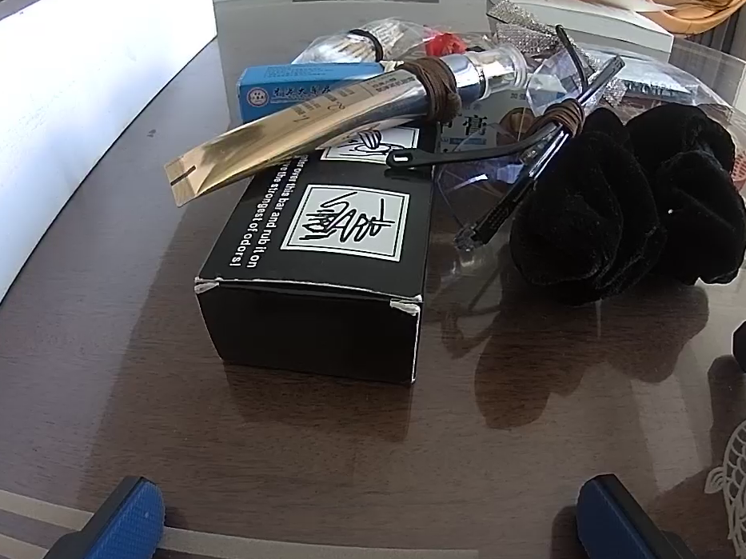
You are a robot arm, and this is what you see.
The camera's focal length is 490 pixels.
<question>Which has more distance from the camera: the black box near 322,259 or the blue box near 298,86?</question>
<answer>the blue box</answer>
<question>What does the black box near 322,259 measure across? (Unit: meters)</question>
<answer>0.057 meters</answer>
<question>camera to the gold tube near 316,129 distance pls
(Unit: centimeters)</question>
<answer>15.2 centimeters</answer>
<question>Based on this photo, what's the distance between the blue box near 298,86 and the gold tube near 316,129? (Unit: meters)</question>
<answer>0.048 meters</answer>
